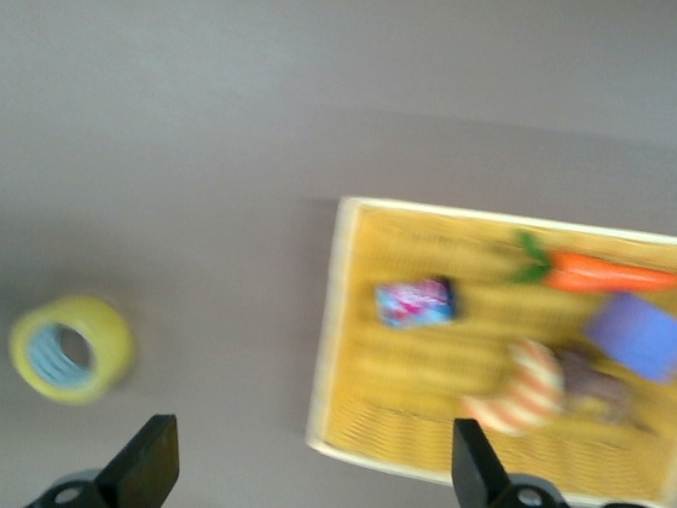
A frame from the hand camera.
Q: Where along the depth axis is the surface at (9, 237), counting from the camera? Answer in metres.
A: The surface at (9, 237) is at a depth of 0.560 metres.
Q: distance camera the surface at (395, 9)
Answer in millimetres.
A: The range from the camera to the surface at (395, 9) is 465 millimetres.
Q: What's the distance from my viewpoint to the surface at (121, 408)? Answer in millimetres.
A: The estimated depth of the surface at (121, 408) from the camera is 592 millimetres.
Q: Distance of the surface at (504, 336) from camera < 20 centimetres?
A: no
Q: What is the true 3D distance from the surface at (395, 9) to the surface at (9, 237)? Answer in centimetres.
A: Between the surface at (395, 9) and the surface at (9, 237), the distance is 51.0 centimetres.
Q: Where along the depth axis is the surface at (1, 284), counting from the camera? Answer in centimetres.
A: The surface at (1, 284) appears at a camera distance of 57.4 centimetres.
